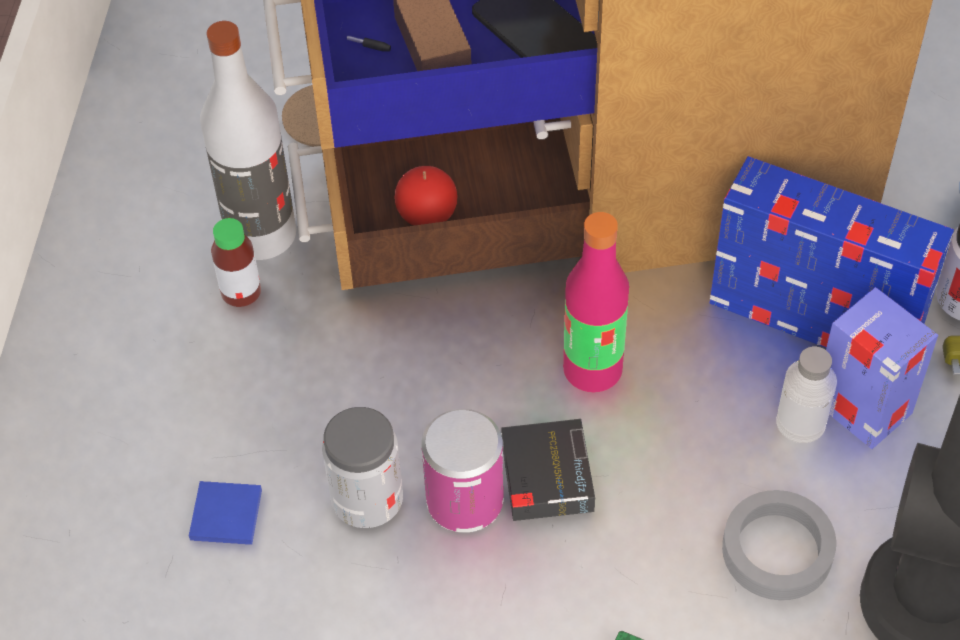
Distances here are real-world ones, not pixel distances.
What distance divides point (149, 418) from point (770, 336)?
631mm

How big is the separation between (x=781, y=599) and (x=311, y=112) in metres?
0.765

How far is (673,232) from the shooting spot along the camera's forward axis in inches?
72.50

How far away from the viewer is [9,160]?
1.823 meters

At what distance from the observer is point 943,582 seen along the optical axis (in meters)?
1.546

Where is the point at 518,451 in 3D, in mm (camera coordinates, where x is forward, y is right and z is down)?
(1728, 37, 126)

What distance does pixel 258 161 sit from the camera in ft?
5.841

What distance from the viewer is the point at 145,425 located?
178.7 centimetres

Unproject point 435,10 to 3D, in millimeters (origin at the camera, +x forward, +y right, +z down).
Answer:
(1732, -43, -298)

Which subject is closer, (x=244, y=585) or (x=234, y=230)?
(x=244, y=585)

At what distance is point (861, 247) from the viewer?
1.681 metres

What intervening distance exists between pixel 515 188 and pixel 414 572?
46.2 cm

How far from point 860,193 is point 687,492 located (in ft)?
1.202

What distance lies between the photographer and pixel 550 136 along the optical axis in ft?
6.482

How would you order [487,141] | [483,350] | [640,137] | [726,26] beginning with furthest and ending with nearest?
[487,141]
[483,350]
[640,137]
[726,26]

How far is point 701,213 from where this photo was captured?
1.823 meters

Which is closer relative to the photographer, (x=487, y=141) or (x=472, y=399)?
(x=472, y=399)
